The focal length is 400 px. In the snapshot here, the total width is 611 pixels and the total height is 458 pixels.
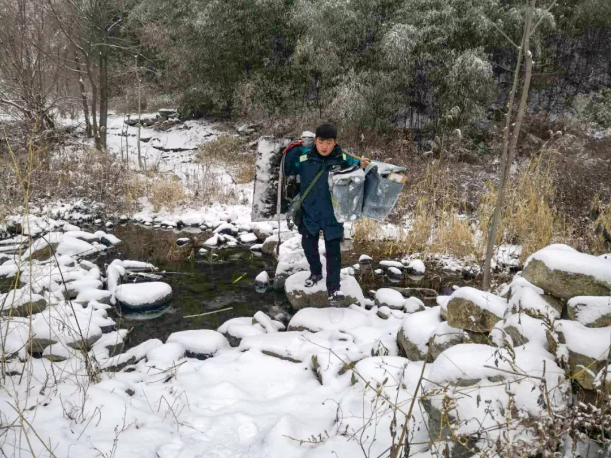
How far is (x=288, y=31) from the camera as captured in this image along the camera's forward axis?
13.3 metres

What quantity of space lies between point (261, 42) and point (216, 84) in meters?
2.19

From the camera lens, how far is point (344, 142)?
11.3m

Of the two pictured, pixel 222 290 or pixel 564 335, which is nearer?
pixel 564 335

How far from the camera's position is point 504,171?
117 inches

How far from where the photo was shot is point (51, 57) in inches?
336

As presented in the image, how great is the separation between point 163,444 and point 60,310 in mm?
1914

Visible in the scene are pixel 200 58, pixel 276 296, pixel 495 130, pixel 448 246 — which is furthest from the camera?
pixel 200 58

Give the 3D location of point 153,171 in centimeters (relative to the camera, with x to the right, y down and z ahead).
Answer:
(-351, -134, 920)

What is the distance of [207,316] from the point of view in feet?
12.6

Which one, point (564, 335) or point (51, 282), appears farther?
point (51, 282)

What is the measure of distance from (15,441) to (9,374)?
0.81 metres

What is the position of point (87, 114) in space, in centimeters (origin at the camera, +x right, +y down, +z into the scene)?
(-632, -333, 1156)

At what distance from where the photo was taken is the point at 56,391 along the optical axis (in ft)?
7.07

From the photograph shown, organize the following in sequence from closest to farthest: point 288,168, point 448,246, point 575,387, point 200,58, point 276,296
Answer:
point 575,387 → point 288,168 → point 276,296 → point 448,246 → point 200,58

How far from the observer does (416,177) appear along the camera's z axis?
26.4ft

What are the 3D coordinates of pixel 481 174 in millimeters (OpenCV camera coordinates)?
(4224, -1313, 9570)

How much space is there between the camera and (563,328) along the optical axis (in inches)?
71.9

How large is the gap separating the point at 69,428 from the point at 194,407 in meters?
0.62

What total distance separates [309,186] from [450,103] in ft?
30.0

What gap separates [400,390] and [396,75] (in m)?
10.5

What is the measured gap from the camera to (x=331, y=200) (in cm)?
335
